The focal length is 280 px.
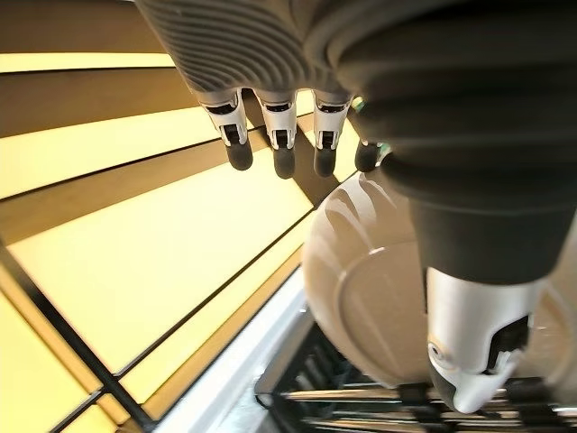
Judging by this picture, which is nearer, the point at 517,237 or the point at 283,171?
the point at 517,237

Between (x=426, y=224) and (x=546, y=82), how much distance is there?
3.2cm

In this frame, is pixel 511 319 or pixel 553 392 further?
pixel 553 392

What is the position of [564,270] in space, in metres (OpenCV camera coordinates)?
(0.099, 0.014, 0.104)

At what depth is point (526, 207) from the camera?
52 millimetres

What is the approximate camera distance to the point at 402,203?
0.112m

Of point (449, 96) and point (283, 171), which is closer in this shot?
point (449, 96)

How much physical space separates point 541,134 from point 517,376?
13.4 centimetres

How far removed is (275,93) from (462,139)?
0.076 m

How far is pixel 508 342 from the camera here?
0.071m

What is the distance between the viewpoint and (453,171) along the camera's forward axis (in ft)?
0.180

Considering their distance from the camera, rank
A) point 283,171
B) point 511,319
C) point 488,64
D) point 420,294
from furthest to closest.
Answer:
point 283,171 → point 420,294 → point 511,319 → point 488,64

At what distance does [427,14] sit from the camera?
0.148 ft

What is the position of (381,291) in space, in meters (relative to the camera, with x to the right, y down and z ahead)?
(0.040, 0.028, 0.131)

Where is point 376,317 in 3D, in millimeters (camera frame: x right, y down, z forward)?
(39, 41, 138)

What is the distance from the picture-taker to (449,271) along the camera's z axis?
67 mm

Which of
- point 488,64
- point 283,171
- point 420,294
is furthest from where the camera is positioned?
point 283,171

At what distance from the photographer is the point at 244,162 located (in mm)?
168

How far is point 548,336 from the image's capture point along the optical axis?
4.64 inches

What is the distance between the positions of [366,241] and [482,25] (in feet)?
0.298

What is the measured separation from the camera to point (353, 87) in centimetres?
6.2
